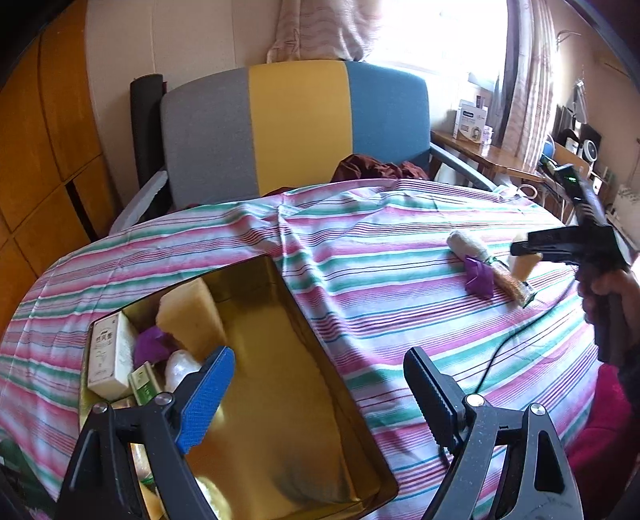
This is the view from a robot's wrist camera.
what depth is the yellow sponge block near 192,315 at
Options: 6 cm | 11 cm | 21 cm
21 cm
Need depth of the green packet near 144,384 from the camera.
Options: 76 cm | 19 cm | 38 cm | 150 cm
19 cm
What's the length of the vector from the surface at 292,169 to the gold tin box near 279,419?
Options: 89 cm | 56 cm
89 cm
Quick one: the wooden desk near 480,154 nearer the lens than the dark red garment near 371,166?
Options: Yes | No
No
